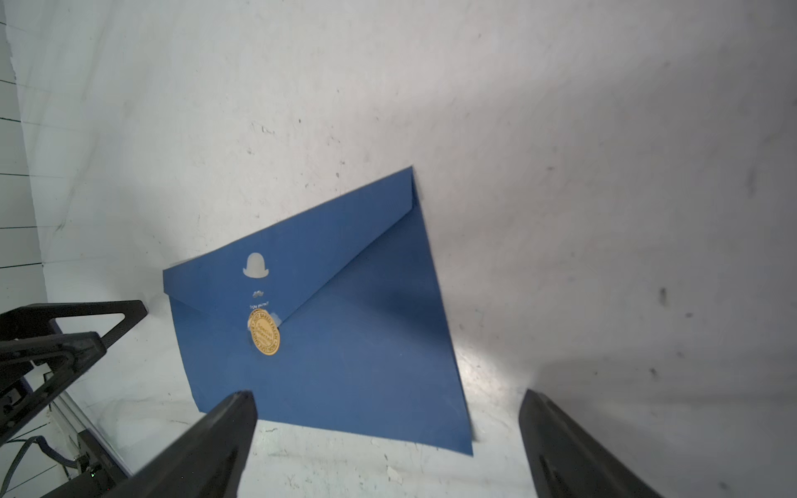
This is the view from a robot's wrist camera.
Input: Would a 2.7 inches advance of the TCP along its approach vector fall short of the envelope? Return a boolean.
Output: False
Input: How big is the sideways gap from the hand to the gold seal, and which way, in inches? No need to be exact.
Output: 3 inches to the left, roughly.
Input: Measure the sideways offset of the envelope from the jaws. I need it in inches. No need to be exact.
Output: Should be 2 inches to the left.
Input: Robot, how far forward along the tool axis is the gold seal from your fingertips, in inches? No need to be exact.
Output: 3 inches or so.
